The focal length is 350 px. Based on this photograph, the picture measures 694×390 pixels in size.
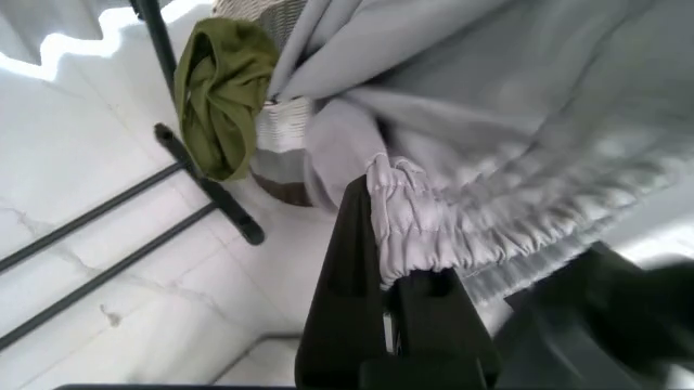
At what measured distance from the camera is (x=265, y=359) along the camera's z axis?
18.56 inches

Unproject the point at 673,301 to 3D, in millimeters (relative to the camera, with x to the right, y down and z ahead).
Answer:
(243, 78, 262)

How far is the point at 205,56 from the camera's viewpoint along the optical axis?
411 mm

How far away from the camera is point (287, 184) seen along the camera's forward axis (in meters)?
0.754

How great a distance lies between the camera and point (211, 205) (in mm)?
839

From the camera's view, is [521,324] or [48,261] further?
[48,261]

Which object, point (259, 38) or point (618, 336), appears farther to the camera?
point (259, 38)

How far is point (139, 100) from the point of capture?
0.964 meters

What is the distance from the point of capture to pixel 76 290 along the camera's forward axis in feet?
2.306

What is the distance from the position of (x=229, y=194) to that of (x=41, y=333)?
438 millimetres

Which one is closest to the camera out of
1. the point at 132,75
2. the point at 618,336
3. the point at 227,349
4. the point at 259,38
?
the point at 618,336

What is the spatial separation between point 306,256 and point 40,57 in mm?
911

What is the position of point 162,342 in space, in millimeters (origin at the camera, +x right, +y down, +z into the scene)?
(-363, 286, 687)

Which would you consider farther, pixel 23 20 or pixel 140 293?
pixel 23 20

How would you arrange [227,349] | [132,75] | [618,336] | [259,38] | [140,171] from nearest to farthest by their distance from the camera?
[618,336]
[259,38]
[227,349]
[140,171]
[132,75]

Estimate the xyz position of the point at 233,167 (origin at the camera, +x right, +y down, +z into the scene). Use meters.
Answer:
(-0.165, -0.044, 0.513)

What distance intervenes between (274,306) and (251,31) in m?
0.547

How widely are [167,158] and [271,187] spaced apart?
0.305m

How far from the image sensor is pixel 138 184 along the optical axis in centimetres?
83.4

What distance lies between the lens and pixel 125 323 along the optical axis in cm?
69.2

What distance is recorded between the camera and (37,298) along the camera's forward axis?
2.256 ft

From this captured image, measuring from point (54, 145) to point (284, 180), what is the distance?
0.614m

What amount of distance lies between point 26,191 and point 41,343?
354mm
